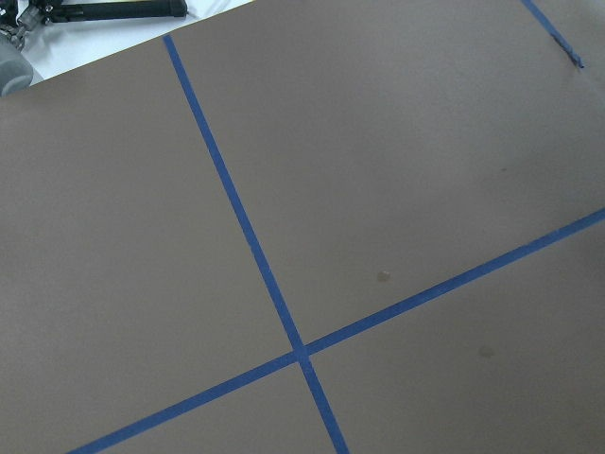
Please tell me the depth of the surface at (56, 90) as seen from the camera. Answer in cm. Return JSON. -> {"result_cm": 50.6}
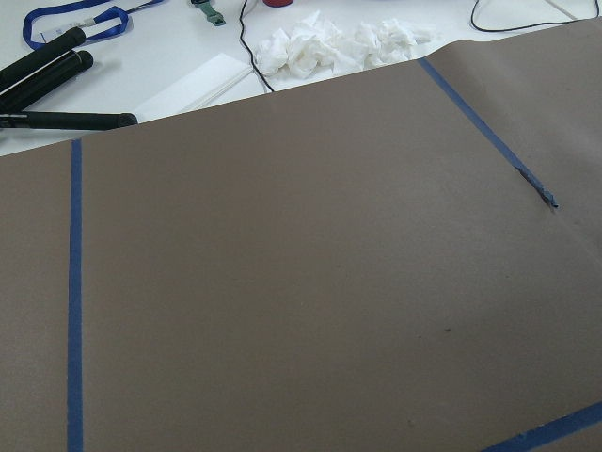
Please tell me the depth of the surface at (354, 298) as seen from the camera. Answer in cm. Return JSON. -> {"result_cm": 33.5}
